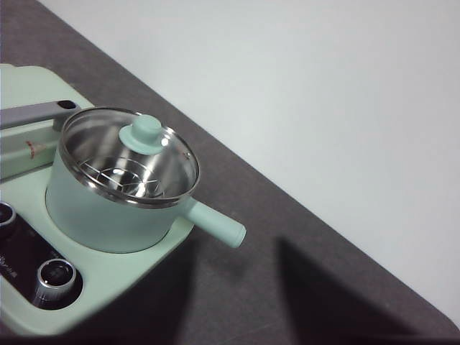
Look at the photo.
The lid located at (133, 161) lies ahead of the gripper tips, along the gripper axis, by 29.9 centimeters.
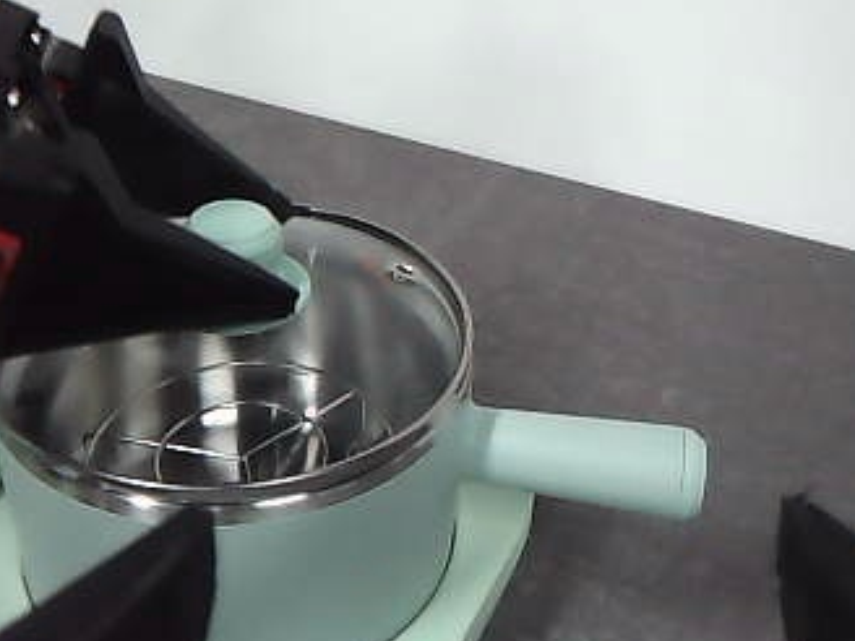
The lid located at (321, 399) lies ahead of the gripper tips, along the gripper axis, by 29.5 centimeters.
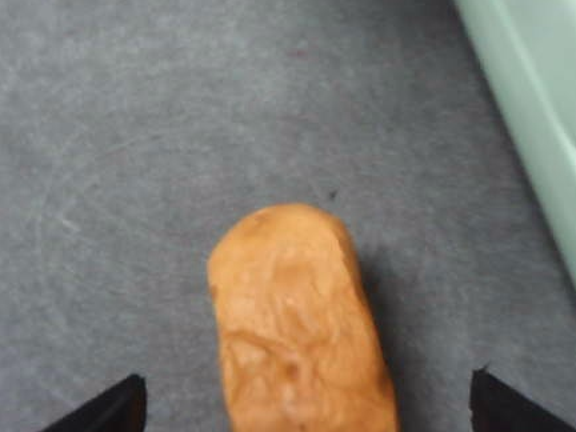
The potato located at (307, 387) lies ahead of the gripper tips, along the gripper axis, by 3.2 centimeters.
